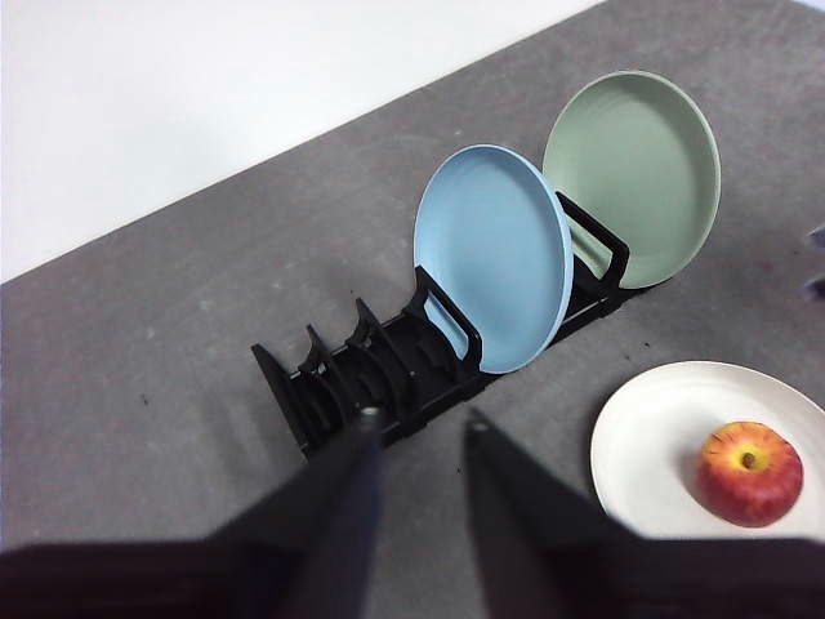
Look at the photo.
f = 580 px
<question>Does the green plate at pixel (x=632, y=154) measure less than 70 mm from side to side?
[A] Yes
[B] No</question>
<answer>B</answer>
